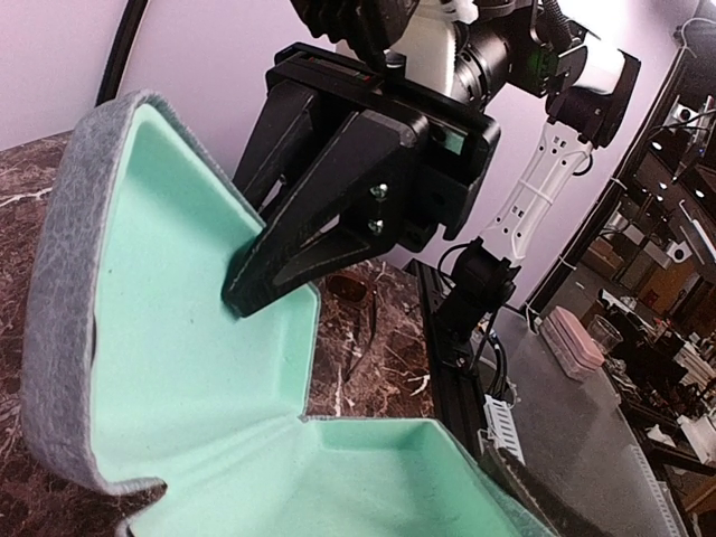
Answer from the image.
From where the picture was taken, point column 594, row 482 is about 15.5 inches away.
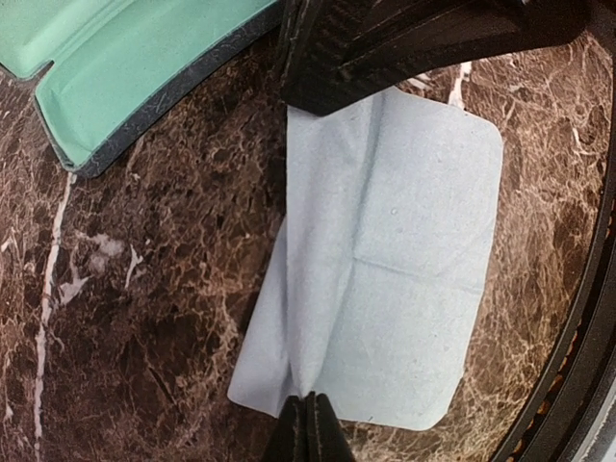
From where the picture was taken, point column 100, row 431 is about 4.5 inches away.
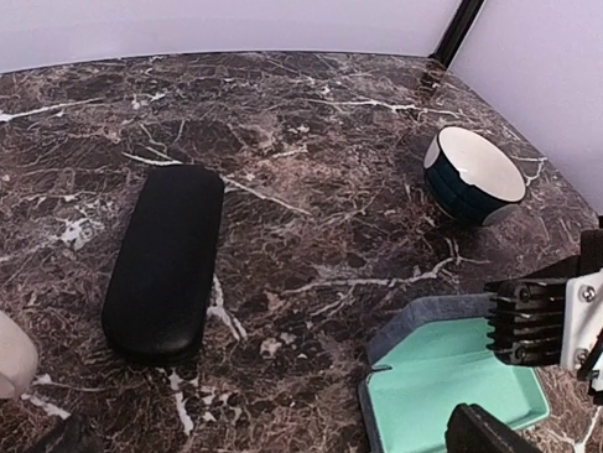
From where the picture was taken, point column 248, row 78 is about 19.1 inches away.
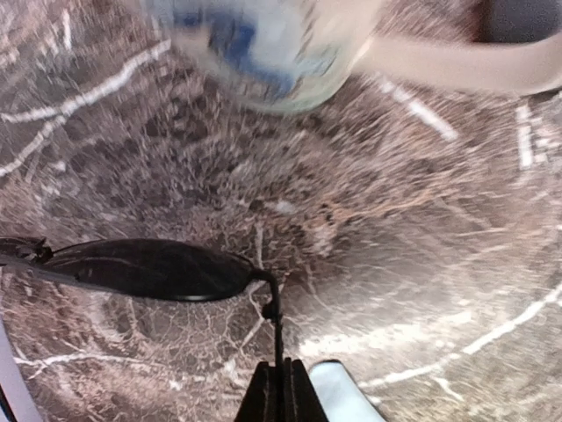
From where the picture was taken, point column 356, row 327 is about 5.9 inches away.
